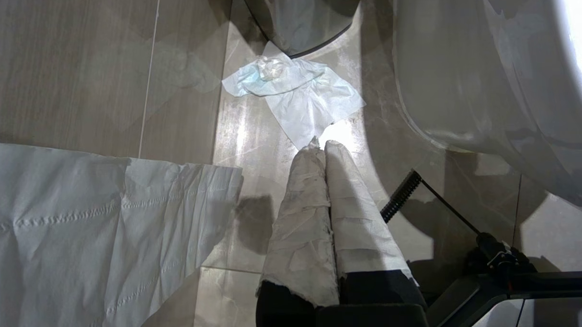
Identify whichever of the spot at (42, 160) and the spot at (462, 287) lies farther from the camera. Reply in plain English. Probably the spot at (462, 287).
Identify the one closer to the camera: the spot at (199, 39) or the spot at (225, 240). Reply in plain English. The nearer one is the spot at (199, 39).
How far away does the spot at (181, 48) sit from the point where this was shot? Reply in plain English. I'd estimate 43.8cm.
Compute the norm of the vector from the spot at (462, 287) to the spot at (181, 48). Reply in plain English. Around 51.9cm, point to point.
